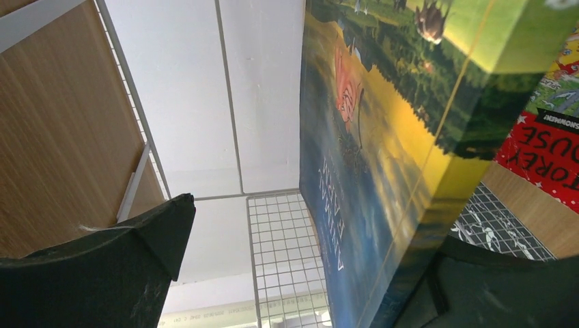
[request] In this picture, the book @ 429,61 is left of the gripper or right?
[reply] right
